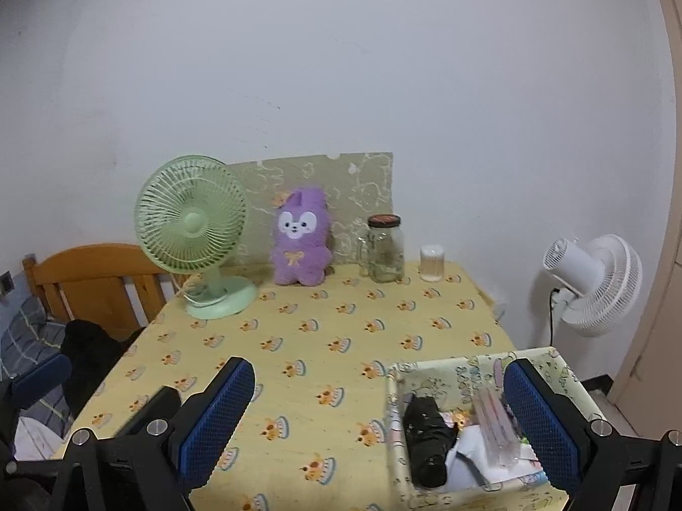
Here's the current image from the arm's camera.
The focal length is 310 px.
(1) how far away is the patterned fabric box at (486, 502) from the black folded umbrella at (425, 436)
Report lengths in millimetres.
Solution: My estimate is 84 mm.
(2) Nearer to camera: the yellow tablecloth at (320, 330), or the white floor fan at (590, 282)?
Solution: The yellow tablecloth sits closer.
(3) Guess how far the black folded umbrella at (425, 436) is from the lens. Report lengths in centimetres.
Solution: Somewhere near 24.6 cm.
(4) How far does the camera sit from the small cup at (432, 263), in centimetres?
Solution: Roughly 69.4 cm.
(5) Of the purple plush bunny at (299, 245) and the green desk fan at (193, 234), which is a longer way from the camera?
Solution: My answer is the purple plush bunny.
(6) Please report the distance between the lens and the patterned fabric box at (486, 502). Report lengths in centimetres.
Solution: Around 18.0 cm.
